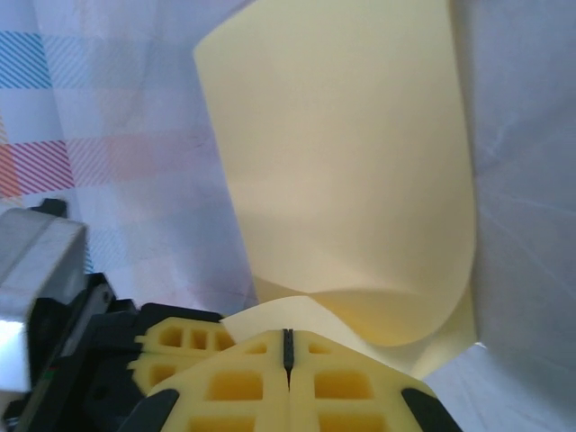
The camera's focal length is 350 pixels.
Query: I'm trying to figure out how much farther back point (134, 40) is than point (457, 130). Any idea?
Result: Around 15cm deeper.
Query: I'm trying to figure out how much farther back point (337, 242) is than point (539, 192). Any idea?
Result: Around 5cm deeper.
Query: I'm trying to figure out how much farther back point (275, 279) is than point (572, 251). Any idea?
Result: Around 9cm deeper.
